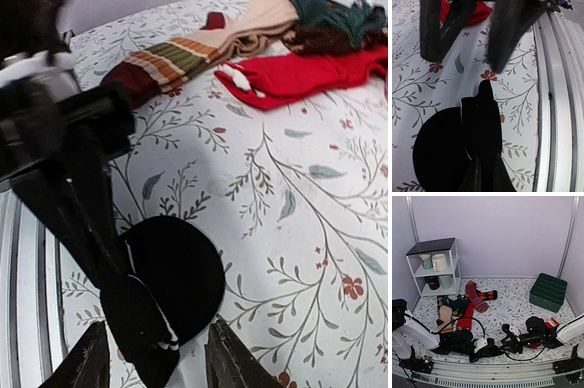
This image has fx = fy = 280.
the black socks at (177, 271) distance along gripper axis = 0.06 meters
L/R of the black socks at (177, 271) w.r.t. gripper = right
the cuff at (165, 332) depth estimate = 0.13 meters
